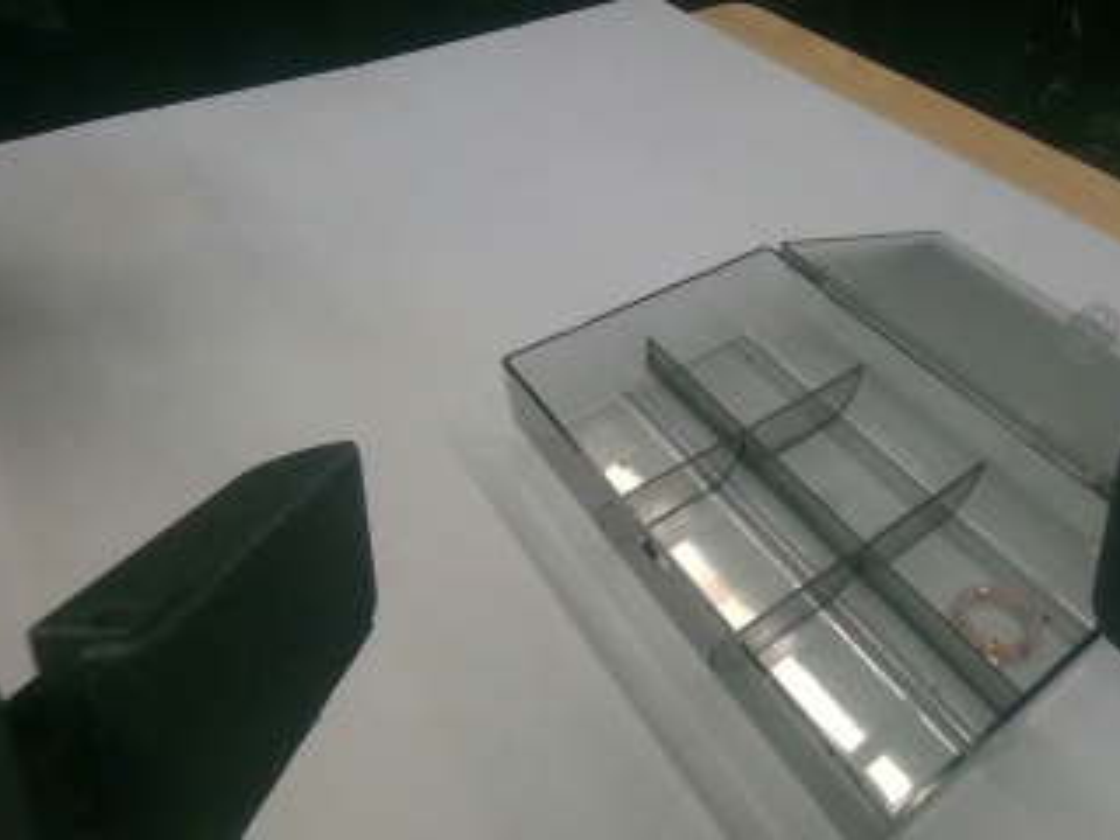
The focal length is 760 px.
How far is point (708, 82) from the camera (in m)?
0.522
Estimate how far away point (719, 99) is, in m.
0.506
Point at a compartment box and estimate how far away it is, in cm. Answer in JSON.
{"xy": [831, 428], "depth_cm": 30.2}
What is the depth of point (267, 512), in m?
0.071
